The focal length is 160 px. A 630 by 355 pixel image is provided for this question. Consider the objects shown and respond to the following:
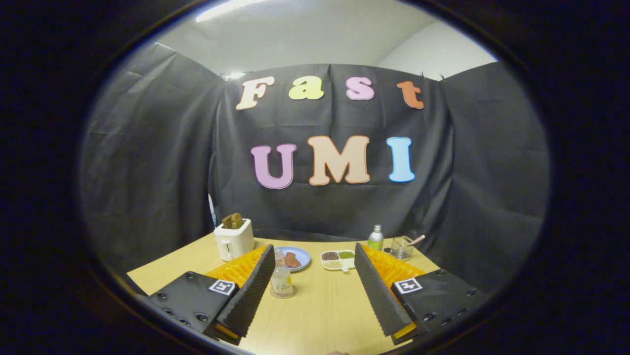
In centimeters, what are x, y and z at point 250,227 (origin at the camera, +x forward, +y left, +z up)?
(66.2, 31.1, -22.6)

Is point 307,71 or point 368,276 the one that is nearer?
point 368,276

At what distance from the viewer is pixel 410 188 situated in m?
0.825

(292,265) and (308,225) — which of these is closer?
(292,265)

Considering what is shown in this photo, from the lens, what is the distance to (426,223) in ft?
2.691

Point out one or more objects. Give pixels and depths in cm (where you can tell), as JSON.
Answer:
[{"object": "blue plate", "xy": [301, 256], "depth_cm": 60.4}, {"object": "white toaster", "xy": [234, 240], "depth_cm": 51.9}, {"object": "glass cup", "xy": [401, 248]}, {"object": "wooden table", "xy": [325, 311]}, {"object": "white divided dish", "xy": [338, 261], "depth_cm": 57.2}, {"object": "round coaster", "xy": [283, 294], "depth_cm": 35.2}]

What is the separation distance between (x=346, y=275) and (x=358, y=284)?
0.215 ft

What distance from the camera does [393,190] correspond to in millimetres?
846

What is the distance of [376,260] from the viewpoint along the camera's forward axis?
4.26 inches

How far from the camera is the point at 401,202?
0.832 meters

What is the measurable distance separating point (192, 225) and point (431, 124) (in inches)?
68.60

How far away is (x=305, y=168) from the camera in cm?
90.9

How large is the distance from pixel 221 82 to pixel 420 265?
6.385 ft

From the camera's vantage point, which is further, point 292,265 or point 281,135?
point 281,135

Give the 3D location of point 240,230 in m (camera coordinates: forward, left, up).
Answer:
(0.543, 0.300, -0.206)

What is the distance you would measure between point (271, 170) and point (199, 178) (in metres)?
0.541

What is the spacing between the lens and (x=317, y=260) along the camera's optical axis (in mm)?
598

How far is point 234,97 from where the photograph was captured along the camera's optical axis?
95.3cm
